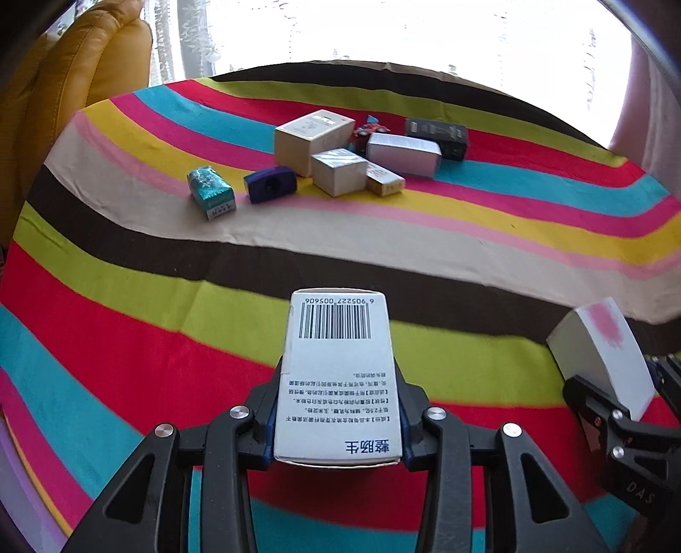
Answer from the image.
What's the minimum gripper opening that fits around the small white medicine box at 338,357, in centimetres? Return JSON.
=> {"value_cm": 4.1}
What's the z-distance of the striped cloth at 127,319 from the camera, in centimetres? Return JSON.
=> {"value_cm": 15.9}
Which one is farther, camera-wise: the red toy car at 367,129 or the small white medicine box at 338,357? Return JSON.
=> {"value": "red toy car"}
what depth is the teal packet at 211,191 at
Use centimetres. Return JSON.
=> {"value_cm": 22.5}
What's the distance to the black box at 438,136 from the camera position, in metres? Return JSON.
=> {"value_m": 0.280}
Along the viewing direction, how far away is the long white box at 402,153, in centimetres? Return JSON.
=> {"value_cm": 27.4}
